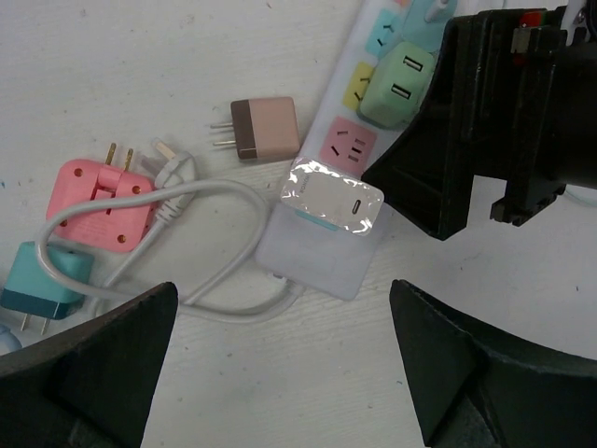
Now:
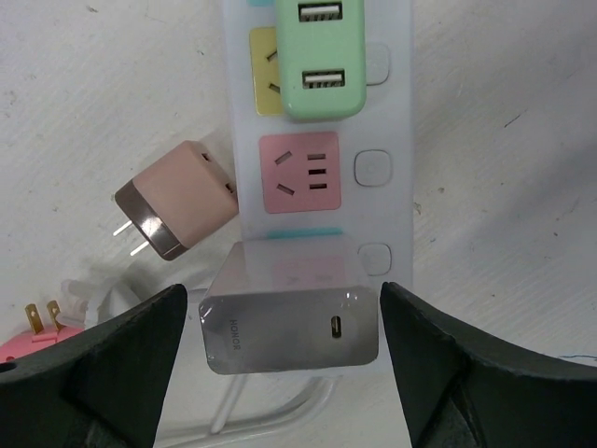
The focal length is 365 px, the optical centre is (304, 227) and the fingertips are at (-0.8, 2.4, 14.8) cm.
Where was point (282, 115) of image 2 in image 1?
[354, 110]
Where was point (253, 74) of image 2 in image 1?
[349, 82]
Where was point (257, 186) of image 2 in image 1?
[320, 141]
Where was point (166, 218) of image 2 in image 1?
[256, 133]
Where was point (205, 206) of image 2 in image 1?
[282, 138]
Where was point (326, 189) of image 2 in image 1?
[356, 162]
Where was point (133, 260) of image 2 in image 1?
[199, 154]
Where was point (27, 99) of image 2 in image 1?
[199, 26]
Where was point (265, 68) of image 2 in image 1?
[357, 83]
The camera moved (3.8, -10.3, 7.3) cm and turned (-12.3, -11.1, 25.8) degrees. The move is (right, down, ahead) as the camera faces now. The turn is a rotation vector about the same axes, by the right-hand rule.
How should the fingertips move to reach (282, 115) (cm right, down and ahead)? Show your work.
Match in image 1: (354, 110)
Lens distortion: small
Without the rotation = (354, 110) rotated by (12.3, 11.1, -25.8) degrees = (352, -17)
Parallax in y = -17 − 115 = -132 px
Pixels from centre = -17 − 227 = -244 px
Depth = (focal length × move down − pixels from centre × move ahead) / parallax = (365 × (-10.3) − (-244) × 7.3) / (-132) = (-3759.5 − (-1781.2)) / (-132) = -1978.3 / (-132) = 15.0 cm
Right of the camera = (x − centre x) × depth / focal length = (282 − 304) × 15.0 / 365 = -0.9 cm
Down from the camera = (y − centre y) × depth / focal length = (115 − 227) × 15.0 / 365 = -4.6 cm
Offset = (right, down, depth) − fingertips = (-0.9, -4.6, 15.0) − (-0.8, 2.4, 14.8) = (-0.1, -7.0, 0.2) cm
Between the fingers? no
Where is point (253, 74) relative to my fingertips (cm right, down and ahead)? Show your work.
Match in image 1: (349, 82)
Lens distortion: small
Without the rotation = (349, 82) rotated by (12.3, 11.1, -25.8) degrees = (333, -45)
Parallax in y = -45 − 74 = -119 px
Pixels from centre = -45 − 227 = -272 px
Depth = (focal length × move down − pixels from centre × move ahead) / parallax = (365 × (-10.3) − (-272) × 7.3) / (-119) = (-3759.5 − (-1985.6)) / (-119) = -1773.9 / (-119) = 14.9 cm
Right of the camera = (x − centre x) × depth / focal length = (253 − 304) × 14.9 / 365 = -2.1 cm
Down from the camera = (y − centre y) × depth / focal length = (74 − 227) × 14.9 / 365 = -6.2 cm
Offset = (right, down, depth) − fingertips = (-2.1, -6.2, 14.9) − (-0.8, 2.4, 14.8) = (-1.3, -8.6, 0.1) cm
Between the fingers? no
